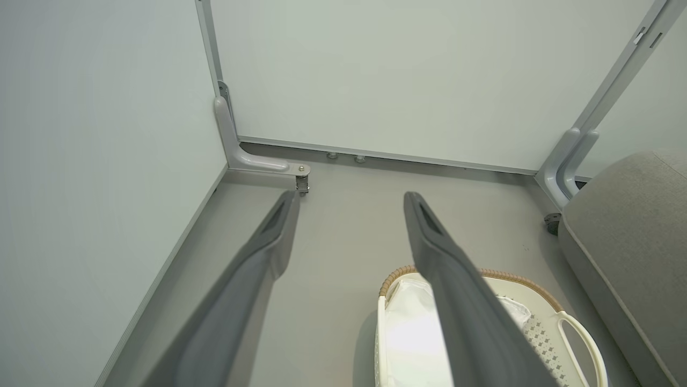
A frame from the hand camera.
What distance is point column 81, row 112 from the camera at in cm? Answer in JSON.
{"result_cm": 26.6}
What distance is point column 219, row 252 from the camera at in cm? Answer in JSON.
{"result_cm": 57.1}
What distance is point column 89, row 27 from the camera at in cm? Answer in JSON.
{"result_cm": 25.8}
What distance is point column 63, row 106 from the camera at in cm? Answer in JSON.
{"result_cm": 24.5}
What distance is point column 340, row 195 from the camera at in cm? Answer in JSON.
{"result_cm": 73.6}
